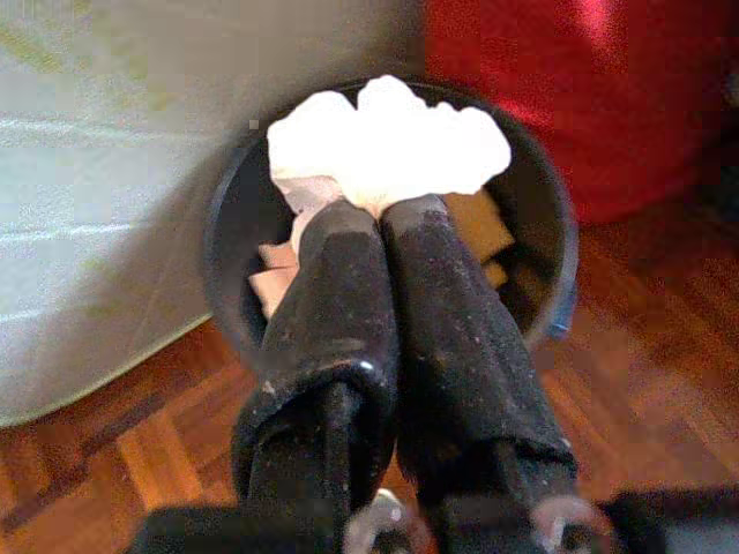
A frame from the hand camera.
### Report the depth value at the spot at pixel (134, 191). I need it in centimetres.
Around 40.6 centimetres

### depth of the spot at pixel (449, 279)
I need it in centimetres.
Around 6.2 centimetres

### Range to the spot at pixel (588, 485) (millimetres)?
Around 554 millimetres

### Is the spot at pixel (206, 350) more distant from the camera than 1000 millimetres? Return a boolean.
False

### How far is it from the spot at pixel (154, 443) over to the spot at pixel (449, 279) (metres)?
Around 0.669 metres

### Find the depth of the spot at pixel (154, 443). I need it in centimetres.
Around 62.0 centimetres

